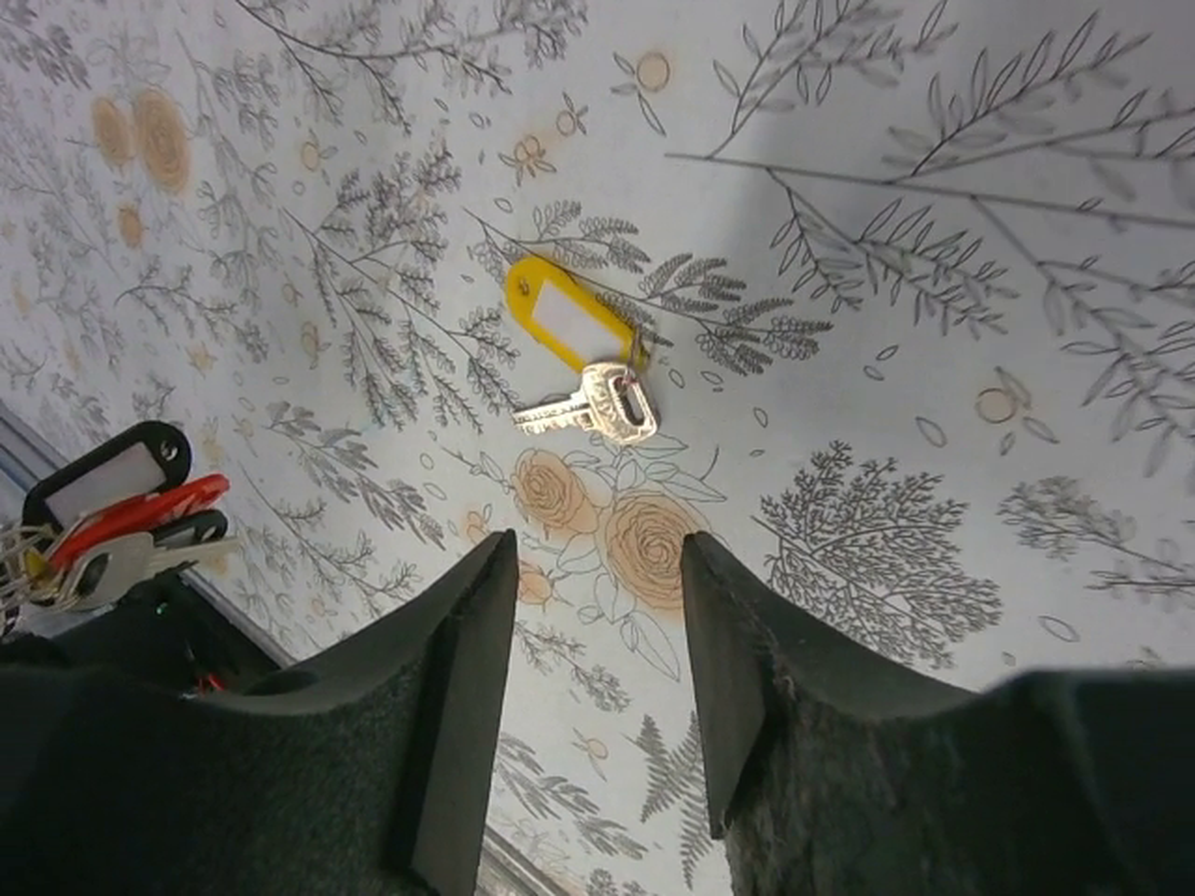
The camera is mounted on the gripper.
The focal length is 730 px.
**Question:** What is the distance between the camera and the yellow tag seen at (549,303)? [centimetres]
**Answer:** It's roughly 20.5 cm from the lens.

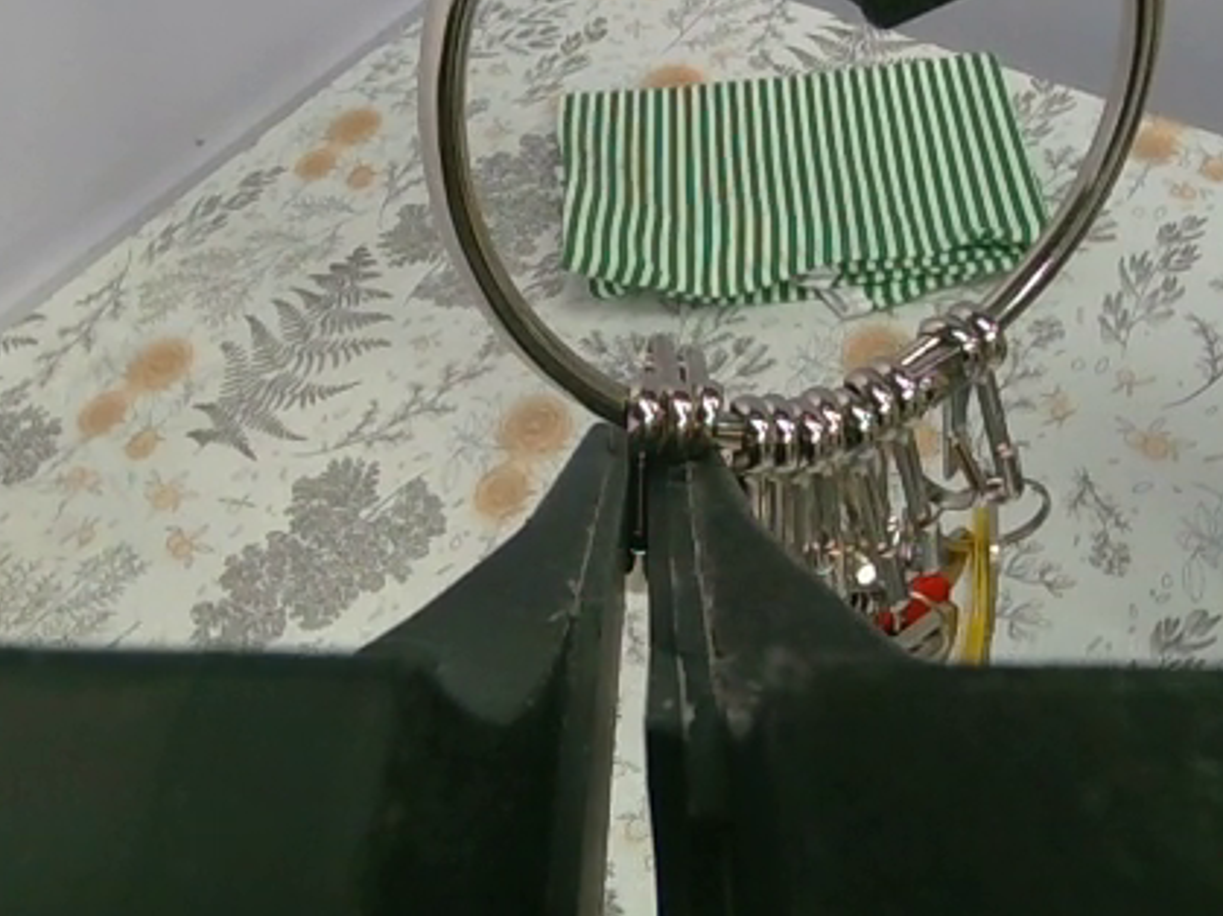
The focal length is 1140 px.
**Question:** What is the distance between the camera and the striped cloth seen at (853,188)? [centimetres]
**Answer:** It's roughly 65.5 cm from the lens.

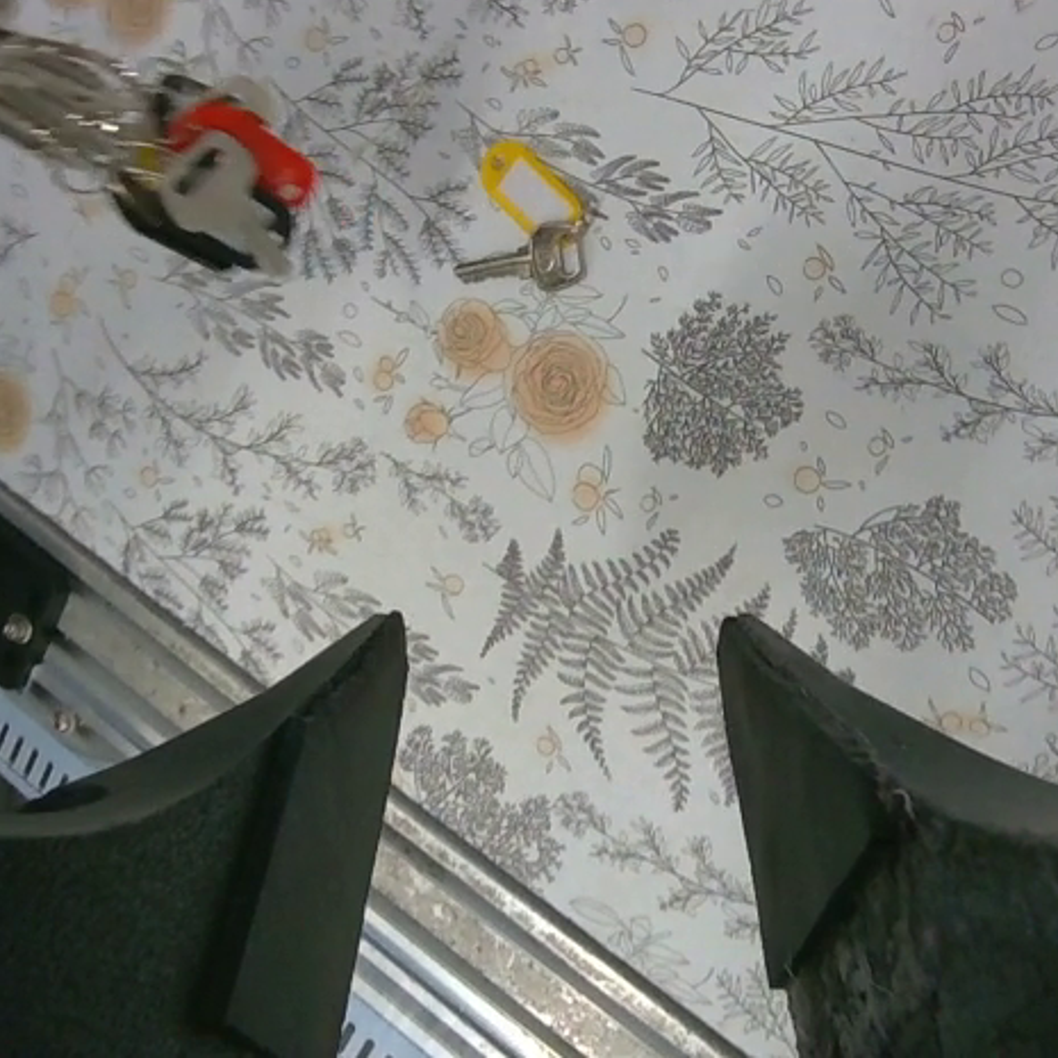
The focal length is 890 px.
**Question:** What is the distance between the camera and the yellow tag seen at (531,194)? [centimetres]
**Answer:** It's roughly 33.2 cm from the lens.

